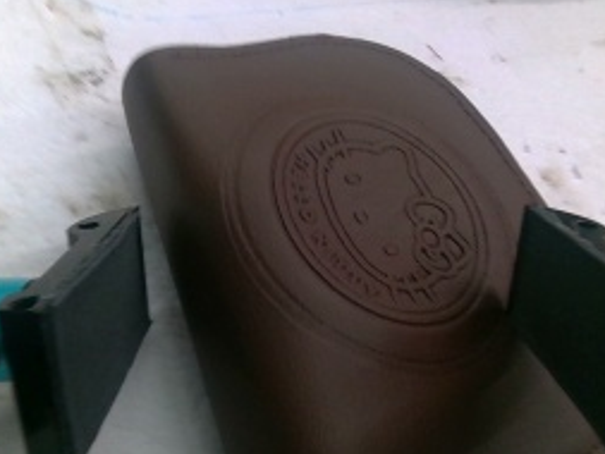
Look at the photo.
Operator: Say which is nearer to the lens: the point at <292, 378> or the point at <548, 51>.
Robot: The point at <292, 378>, it seems.
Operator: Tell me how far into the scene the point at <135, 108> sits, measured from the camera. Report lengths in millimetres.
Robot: About 110 mm from the camera.
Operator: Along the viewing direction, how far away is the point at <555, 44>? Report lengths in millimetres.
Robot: 235 mm.
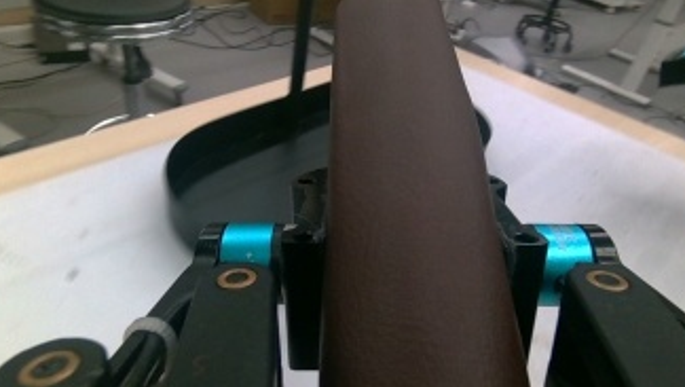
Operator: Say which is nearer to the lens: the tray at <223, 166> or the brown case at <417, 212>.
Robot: The brown case, it seems.
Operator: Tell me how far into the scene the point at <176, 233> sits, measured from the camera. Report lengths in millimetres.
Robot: About 287 mm from the camera.
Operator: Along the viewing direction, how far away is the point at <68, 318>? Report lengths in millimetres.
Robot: 233 mm.
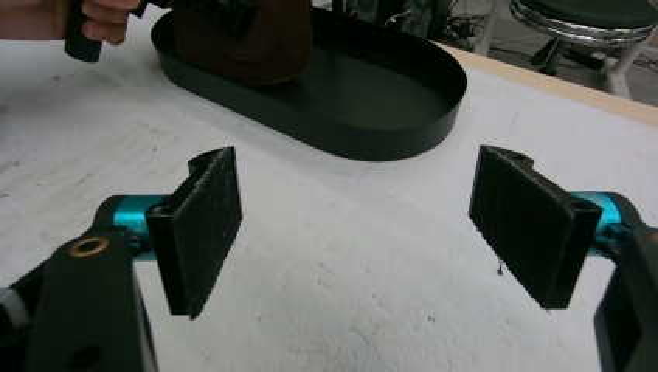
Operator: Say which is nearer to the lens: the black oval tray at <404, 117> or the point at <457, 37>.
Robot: The black oval tray at <404, 117>, it seems.
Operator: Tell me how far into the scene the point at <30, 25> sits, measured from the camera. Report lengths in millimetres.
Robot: About 263 mm from the camera.
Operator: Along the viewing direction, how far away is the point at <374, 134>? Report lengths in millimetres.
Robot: 225 mm.
